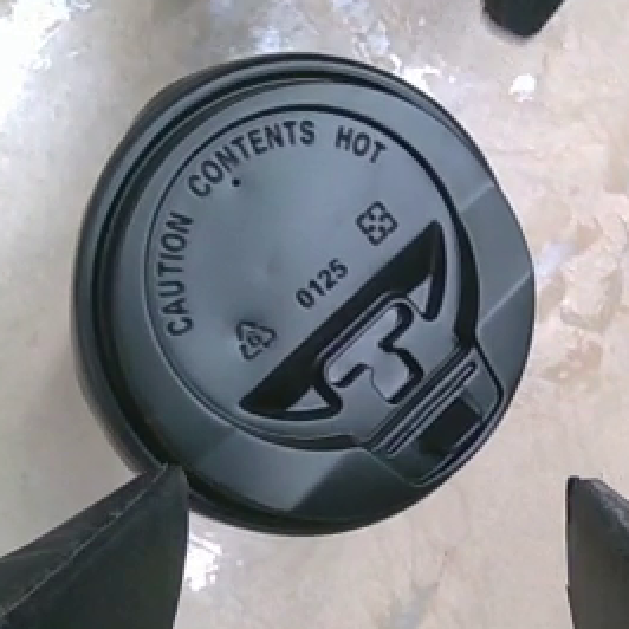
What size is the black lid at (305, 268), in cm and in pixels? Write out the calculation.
Physical size ≈ 8.5 cm
Opposite edges: (305, 57), (305, 530)
Size in pixels = 530 - 57 = 473 px
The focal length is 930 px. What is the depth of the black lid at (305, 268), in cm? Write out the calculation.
Distance = focal length × physical size / size in pixels = 930 × 8.5 / 473 = 16.7 cm
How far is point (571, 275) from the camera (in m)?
0.327
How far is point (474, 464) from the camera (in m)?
0.314
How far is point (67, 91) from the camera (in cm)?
25.6
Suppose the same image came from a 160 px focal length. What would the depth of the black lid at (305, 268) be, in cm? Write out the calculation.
Distance = focal length × physical size / size in pixels = 160 × 8.5 / 473 = 2.9 cm
